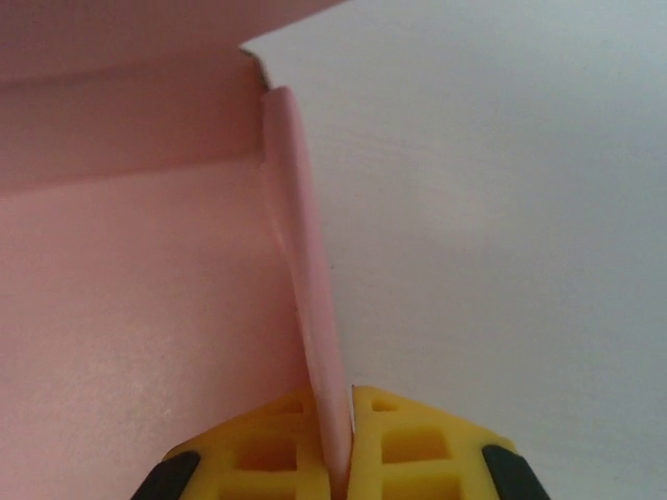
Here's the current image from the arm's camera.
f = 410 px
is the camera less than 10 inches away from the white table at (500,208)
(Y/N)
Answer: Y
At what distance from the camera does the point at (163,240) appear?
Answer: 3.9 inches
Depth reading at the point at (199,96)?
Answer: 4.0 inches
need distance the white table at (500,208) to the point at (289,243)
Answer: 2.4 inches
